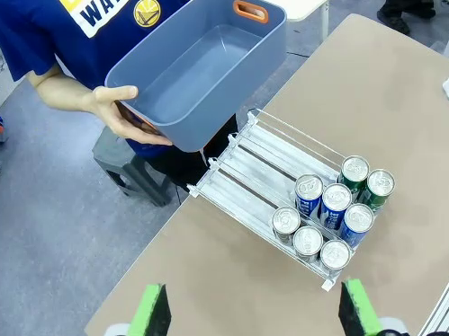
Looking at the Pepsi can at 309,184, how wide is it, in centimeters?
4.4 cm
